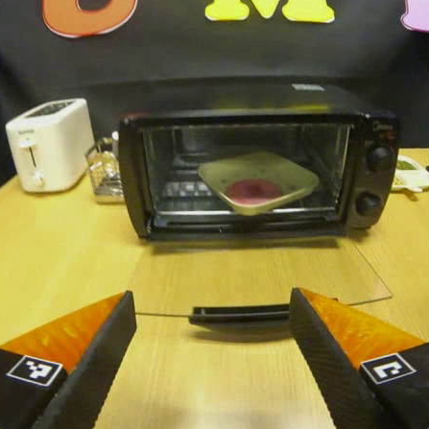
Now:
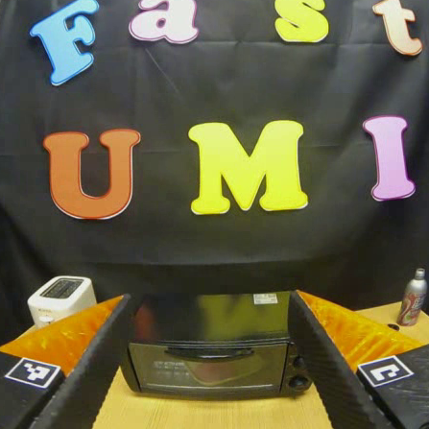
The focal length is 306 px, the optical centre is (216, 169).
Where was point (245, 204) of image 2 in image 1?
[266, 12]
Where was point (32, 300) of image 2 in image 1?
[12, 124]
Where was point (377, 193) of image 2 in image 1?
[407, 22]
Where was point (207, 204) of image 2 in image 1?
[223, 10]
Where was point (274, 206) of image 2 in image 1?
[299, 16]
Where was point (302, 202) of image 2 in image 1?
[329, 17]
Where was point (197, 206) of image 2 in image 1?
[211, 12]
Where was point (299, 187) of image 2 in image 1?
[325, 2]
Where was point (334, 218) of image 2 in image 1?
[364, 37]
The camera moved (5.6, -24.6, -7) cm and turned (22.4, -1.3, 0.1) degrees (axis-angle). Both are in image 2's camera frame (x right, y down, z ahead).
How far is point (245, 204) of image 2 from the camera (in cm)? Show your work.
Same point in image 1: (266, 12)
Lens distortion: too large to triangulate
Depth ≈ 81.7 cm
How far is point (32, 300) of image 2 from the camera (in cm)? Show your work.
Same point in image 1: (12, 124)
Lens distortion: too large to triangulate
Depth ≈ 52.7 cm
